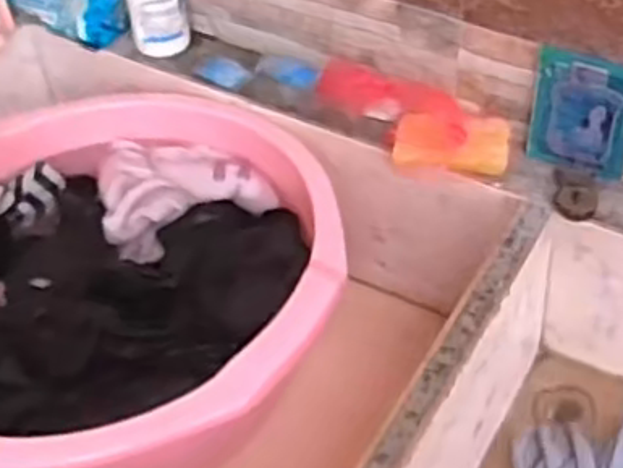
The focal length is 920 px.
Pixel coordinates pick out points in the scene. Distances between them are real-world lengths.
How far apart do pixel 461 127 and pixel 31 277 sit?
41.3cm

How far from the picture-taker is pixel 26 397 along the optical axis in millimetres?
761

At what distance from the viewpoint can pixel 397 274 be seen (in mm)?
980

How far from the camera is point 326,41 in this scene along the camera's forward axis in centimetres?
92.3

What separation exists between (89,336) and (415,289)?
0.341 meters

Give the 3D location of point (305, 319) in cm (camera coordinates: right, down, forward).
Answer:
(-0.1, 6.6, 74.2)

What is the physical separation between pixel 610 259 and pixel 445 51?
24.4cm

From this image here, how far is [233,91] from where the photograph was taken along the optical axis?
95.3 cm

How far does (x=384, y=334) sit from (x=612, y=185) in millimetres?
285

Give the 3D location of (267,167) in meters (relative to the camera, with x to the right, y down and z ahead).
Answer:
(-0.039, -0.067, 0.919)

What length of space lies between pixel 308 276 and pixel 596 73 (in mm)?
297

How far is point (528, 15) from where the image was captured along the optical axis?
0.762 metres

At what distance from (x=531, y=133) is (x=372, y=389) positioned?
29.4 centimetres

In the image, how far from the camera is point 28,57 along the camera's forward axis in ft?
3.534

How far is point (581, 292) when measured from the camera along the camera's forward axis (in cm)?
83.3

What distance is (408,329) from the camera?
0.958 meters

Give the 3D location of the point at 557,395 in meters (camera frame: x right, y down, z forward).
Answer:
(0.241, 0.157, 0.884)

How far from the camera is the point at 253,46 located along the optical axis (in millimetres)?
984
